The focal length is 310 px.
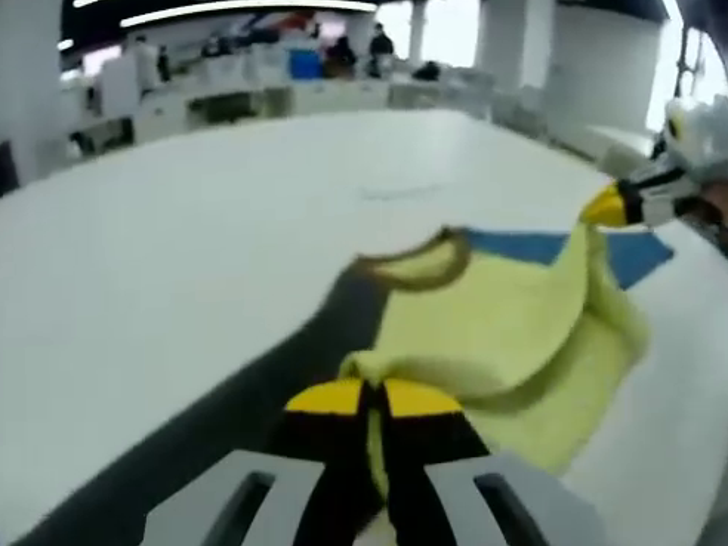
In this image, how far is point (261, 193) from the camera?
1.442 ft

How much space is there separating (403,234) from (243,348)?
0.223 meters

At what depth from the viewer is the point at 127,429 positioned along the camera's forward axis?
0.155m

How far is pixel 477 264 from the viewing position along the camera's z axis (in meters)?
0.325

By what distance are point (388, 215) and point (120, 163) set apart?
66.4 cm

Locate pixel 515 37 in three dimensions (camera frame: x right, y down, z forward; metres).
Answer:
(1.985, -3.022, 2.893)

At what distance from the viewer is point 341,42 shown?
3746 millimetres

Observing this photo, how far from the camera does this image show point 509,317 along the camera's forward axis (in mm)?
264

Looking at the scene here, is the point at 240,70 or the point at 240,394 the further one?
the point at 240,70

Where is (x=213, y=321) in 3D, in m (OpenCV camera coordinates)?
(-0.128, 0.043, 0.246)

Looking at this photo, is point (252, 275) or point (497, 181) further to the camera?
point (497, 181)

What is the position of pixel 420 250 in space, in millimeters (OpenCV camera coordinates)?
(62, -24, 337)

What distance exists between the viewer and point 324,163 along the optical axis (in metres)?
0.541

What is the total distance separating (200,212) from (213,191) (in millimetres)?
67

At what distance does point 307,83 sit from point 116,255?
209.8 centimetres

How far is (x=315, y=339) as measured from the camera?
0.236 meters

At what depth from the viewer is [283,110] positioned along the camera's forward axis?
221.9cm

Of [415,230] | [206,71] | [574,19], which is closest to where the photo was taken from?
[415,230]

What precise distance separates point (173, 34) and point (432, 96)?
18.250 feet

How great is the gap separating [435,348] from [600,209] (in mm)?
200

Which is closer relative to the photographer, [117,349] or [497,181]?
[117,349]

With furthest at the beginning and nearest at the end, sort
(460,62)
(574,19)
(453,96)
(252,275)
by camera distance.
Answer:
(460,62) → (574,19) → (453,96) → (252,275)

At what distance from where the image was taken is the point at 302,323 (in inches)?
10.00
